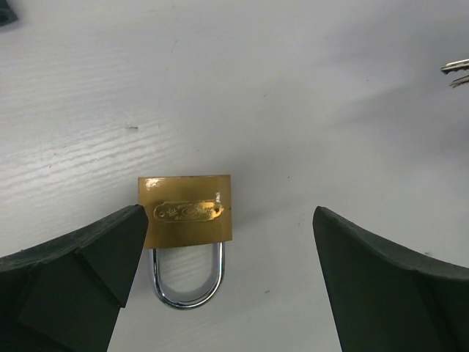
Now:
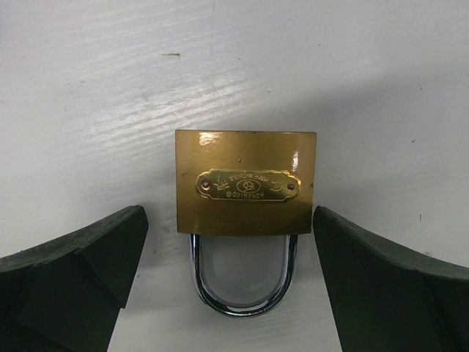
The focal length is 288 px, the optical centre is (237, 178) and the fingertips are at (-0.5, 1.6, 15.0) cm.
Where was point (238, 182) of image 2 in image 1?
[183, 210]
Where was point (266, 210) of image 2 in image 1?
[202, 227]
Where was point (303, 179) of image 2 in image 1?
[224, 204]
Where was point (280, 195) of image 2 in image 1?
[210, 216]
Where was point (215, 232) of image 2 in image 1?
[169, 245]
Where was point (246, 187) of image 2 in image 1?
[188, 212]
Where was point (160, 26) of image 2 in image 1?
[123, 110]
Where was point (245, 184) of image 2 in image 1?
[188, 210]
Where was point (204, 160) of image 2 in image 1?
[159, 197]
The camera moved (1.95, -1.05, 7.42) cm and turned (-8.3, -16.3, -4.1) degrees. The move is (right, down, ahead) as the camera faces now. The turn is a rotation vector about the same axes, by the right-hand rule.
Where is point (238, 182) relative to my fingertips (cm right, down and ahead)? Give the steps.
Match in image 1: (183, 210)
Lens distortion: small
Without the rotation = (183, 210) rotated by (8.3, 16.3, 4.1) degrees = (265, 167)
Disparity in x = 265 - 238 = 27 px
Pixels from centre = 265 - 237 = 28 px
Depth = (focal length * move right - pixels from centre * move ahead) / disparity = (288 * 1.95 - 28 * 7.42) / 27 = (561.6 - 207.76) / 27 = 353.84 / 27 = 13.1 cm
Right of the camera = (x - centre x) * depth / focal length = (238 - 237) * 13.1 / 288 = 0.0 cm
Down from the camera = (y - centre y) * depth / focal length = (182 - 178) * 13.1 / 288 = 0.2 cm
Offset = (right, down, depth) - fingertips = (0.0, 0.2, 13.1) - (-0.5, 1.6, 15.0) = (0.5, -1.4, -1.9) cm
Between the fingers? no
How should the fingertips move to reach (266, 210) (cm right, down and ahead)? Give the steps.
Match in image 1: (202, 227)
Lens distortion: small
Without the rotation = (202, 227) rotated by (8.3, 16.3, 4.1) degrees = (283, 185)
Disparity in y = 185 - 210 = -25 px
Pixels from centre = 185 - 178 = 7 px
Depth = (focal length * move down - pixels from centre * move ahead) / disparity = (288 * (-1.05) - 7 * 7.42) / (-25) = (-302.4 - 51.94) / (-25) = -354.34 / (-25) = 14.2 cm
Right of the camera = (x - centre x) * depth / focal length = (266 - 237) * 14.2 / 288 = 1.4 cm
Down from the camera = (y - centre y) * depth / focal length = (210 - 178) * 14.2 / 288 = 1.6 cm
Offset = (right, down, depth) - fingertips = (1.4, 1.6, 14.2) - (-0.5, 1.6, 15.0) = (1.9, 0.0, -0.8) cm
Between the fingers? yes
